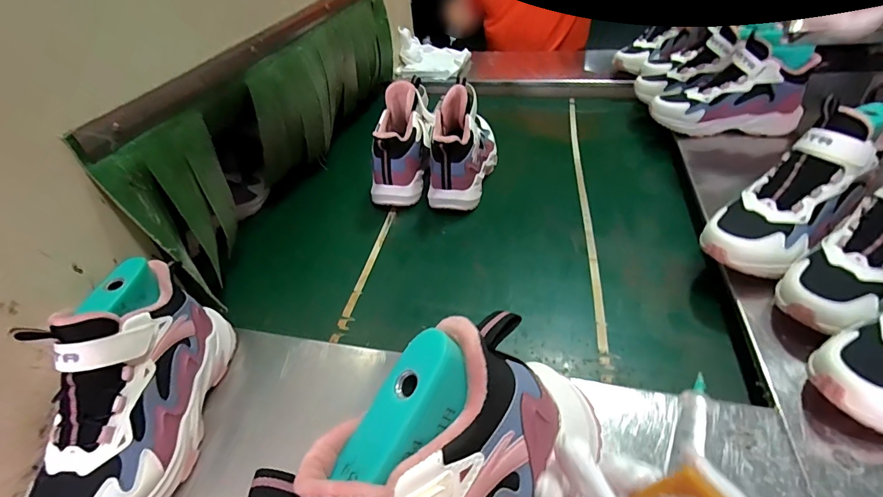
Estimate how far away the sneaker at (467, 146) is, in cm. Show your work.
Opposite edges: (466, 82), (458, 210)
Real size across the view ≈ 21.7 cm
Size in pixels = √((466 − 458)² + (210 − 82)²) = 128 px
Focal length ≈ 420 px
Depth = focal length × real size / size in pixels = 420 × 21.7 / 128 = 71.2 cm
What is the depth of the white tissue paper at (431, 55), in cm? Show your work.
Opposite edges: (397, 29), (471, 56)
Real size across the view ≈ 20.4 cm
Size in pixels = √((471 − 397)² + (56 − 29)²) = 79 px
Depth = focal length × real size / size in pixels = 420 × 20.4 / 79 = 108.5 cm
